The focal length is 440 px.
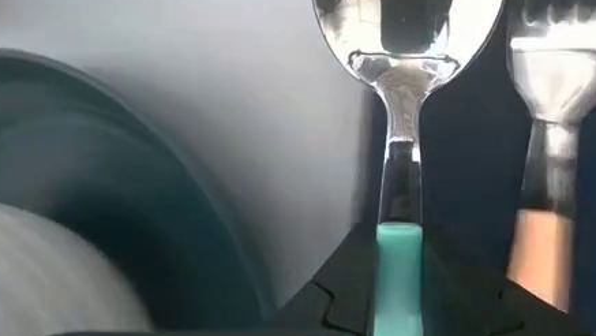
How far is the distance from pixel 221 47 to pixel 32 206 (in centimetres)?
10.2

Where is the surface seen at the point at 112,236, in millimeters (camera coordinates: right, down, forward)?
(-68, 25, 174)

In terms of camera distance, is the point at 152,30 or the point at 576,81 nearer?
the point at 576,81

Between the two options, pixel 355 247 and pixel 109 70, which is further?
pixel 109 70

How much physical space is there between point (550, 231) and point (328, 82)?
0.249 ft

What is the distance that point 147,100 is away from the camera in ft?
0.534

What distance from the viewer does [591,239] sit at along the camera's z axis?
4.46 inches

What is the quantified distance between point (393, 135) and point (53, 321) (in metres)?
0.095

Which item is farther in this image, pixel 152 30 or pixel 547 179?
pixel 152 30

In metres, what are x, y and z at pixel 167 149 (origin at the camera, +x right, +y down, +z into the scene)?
(-0.042, -0.006, 0.153)

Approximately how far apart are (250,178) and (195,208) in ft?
0.067

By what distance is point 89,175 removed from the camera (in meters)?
0.172

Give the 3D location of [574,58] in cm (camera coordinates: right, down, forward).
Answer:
(7.0, -2.8, 10.5)

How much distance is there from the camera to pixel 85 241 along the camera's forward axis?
0.530 ft

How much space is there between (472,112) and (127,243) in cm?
13.0

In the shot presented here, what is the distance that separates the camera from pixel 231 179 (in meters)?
0.156

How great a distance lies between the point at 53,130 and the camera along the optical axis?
0.572ft

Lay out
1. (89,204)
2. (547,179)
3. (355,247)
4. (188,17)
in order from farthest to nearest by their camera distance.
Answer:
(89,204) → (188,17) → (547,179) → (355,247)

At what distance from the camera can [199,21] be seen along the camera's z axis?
14.9 centimetres

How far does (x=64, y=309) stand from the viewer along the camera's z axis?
123 millimetres

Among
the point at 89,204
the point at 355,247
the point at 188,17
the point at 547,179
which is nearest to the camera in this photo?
the point at 355,247

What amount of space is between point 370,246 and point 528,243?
0.052 metres

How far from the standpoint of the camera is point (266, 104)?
14.6 cm
